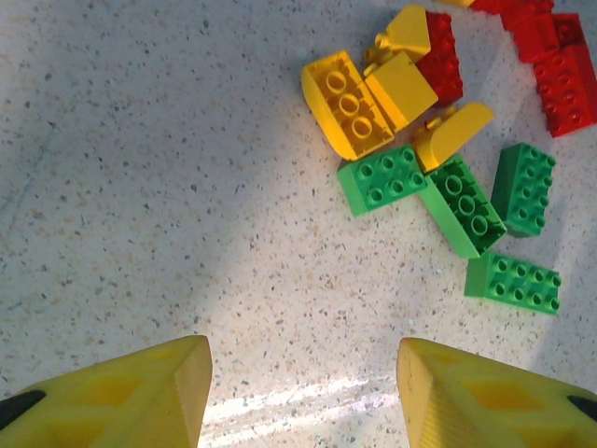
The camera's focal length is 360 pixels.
<question>Tell me whether the green brick at 454,200 is left or right of the yellow lego brick at 340,102 in the image.
A) right
B) left</question>
<answer>A)</answer>
<question>In terms of width, is the yellow lego brick at 340,102 larger than 0.85 inches?
A) Yes
B) No</question>
<answer>A)</answer>
<question>If someone slid the yellow lego brick at 340,102 over to the green brick at 454,200, would it travel up or down in the frame?
A) up
B) down</question>
<answer>B)</answer>
